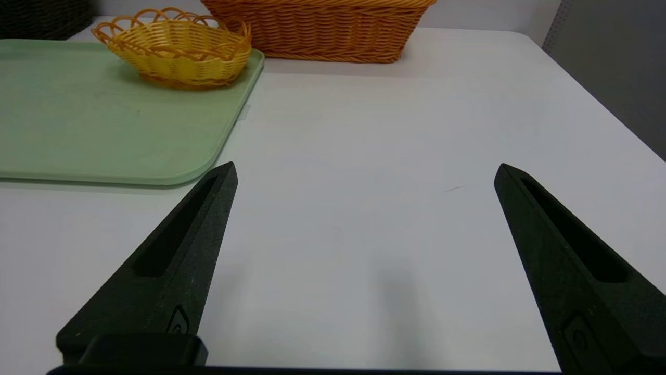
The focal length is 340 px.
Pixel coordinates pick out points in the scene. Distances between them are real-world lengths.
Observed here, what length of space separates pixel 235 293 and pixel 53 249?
0.127 metres

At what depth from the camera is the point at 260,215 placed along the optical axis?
242 millimetres

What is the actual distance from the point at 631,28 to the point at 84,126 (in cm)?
80.4

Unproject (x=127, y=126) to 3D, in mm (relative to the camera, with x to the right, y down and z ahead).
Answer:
(-197, -60, 318)

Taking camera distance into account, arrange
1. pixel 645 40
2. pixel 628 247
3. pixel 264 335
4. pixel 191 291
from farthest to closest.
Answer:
1. pixel 645 40
2. pixel 628 247
3. pixel 264 335
4. pixel 191 291

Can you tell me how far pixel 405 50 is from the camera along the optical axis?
0.484 m

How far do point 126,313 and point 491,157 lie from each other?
30.2cm

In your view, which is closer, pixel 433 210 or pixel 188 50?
pixel 433 210

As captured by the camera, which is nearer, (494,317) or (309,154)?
(494,317)

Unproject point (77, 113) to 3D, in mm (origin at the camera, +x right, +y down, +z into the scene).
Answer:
(-257, -75, 332)

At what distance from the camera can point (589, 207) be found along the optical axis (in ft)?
0.842

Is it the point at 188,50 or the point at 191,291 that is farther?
the point at 188,50

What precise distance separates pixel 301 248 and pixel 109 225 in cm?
13.5

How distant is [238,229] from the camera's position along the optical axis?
0.232 m

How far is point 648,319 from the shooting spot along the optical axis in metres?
0.064

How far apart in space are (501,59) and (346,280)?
1.388ft

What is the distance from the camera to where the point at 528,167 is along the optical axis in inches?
11.47

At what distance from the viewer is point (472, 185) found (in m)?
0.272

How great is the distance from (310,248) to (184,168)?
5.22 inches

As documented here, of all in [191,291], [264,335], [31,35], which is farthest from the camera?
[31,35]

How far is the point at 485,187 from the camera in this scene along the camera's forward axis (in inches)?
10.64

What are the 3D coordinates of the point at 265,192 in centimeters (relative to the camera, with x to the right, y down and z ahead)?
(-5.4, 0.2, 26.0)

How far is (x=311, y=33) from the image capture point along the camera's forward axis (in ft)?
1.362
